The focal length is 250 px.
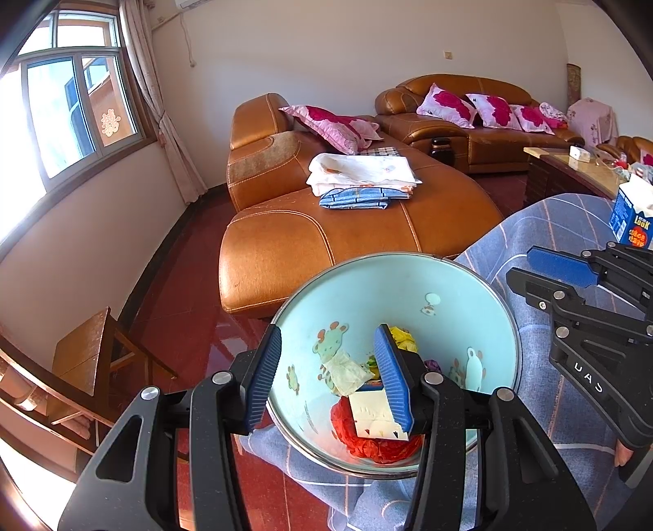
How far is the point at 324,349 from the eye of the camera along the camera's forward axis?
0.304m

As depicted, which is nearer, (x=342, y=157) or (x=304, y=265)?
(x=304, y=265)

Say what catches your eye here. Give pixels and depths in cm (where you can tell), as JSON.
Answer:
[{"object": "leather sofa", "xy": [327, 241], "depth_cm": 73.4}, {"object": "pale-blue bin", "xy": [461, 286], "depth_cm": 23.4}, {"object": "window", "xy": [78, 110]}]

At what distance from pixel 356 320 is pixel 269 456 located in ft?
0.887

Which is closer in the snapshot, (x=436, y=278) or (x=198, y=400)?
(x=198, y=400)

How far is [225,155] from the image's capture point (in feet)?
7.169

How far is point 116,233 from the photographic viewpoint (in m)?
1.171

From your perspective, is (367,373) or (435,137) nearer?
(367,373)

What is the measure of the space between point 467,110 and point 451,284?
2180 mm

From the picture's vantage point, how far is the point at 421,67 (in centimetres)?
181.2

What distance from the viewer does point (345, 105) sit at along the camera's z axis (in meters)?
2.069

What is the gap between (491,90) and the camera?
5.411 feet

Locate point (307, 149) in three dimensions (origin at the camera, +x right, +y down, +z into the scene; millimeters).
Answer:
(-87, -528, 1033)

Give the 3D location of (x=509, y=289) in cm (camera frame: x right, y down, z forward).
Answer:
(17.7, 2.1, 19.8)

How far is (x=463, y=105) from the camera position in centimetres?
157.8

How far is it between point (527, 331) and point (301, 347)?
8.71 inches

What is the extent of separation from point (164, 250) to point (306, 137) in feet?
4.588

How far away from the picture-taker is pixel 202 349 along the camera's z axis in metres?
0.987
